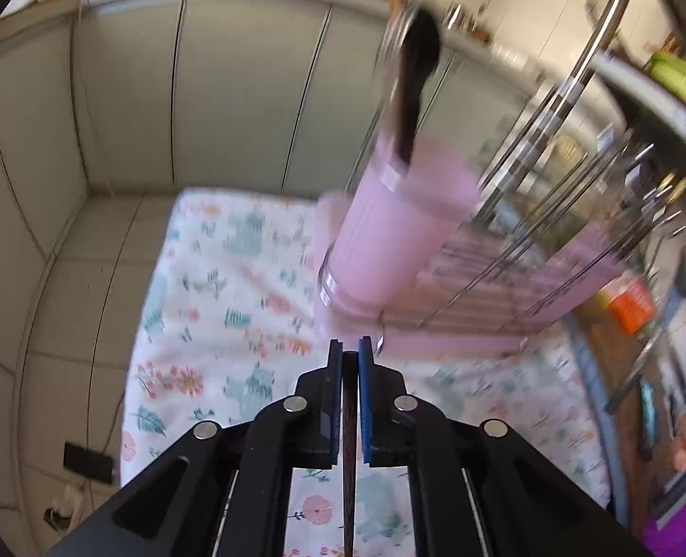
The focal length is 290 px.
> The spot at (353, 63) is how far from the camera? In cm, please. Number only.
65.6
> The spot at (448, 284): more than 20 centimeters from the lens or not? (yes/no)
Yes
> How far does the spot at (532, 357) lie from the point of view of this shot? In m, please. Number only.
0.306
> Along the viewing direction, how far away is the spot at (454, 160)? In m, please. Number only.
0.148
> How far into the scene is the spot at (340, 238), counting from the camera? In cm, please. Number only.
18.3
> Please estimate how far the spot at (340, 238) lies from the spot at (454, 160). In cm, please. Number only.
8.5
